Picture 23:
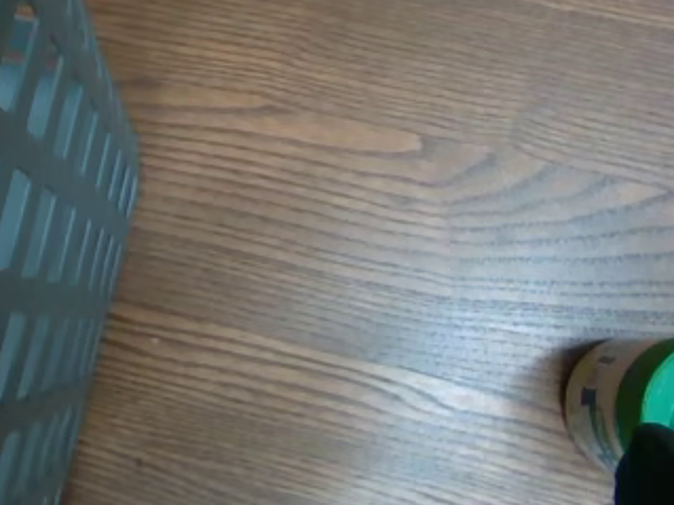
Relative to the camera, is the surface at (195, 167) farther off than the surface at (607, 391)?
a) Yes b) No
a) Yes
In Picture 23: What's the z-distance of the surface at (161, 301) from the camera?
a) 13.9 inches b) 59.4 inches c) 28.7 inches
a) 13.9 inches
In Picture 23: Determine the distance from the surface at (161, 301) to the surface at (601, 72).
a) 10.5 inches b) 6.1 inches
a) 10.5 inches
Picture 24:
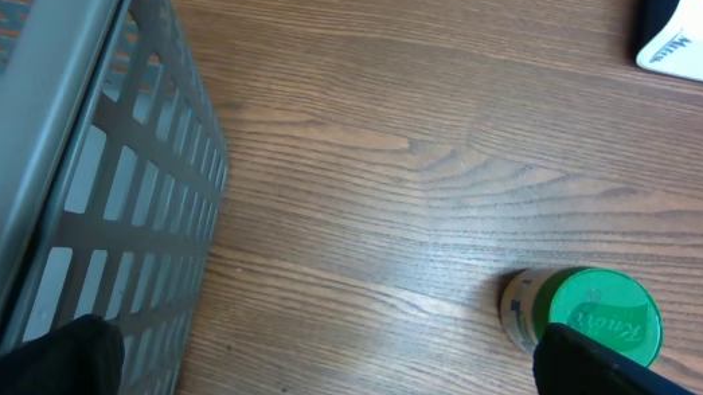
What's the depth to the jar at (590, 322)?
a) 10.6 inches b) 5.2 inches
a) 10.6 inches
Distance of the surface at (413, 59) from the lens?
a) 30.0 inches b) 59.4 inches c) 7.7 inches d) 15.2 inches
d) 15.2 inches
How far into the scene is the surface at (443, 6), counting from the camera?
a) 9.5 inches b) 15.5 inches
b) 15.5 inches
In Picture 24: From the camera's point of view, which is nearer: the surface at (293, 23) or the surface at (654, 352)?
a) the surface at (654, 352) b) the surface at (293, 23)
a) the surface at (654, 352)
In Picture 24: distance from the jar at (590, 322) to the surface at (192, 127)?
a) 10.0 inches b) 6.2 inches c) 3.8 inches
a) 10.0 inches
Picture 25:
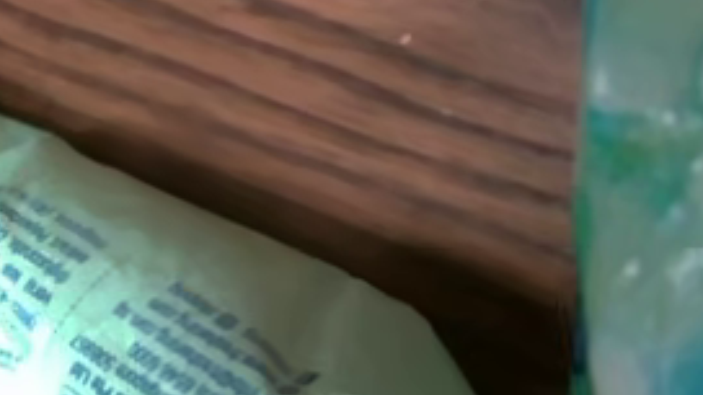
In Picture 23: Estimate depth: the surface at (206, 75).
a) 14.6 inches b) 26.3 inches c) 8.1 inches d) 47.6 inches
a) 14.6 inches
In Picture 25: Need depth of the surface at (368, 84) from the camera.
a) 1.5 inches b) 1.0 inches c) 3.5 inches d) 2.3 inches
c) 3.5 inches
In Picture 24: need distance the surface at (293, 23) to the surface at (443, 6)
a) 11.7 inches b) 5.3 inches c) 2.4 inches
b) 5.3 inches
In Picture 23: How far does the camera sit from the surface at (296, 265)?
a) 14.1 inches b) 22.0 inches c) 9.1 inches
a) 14.1 inches
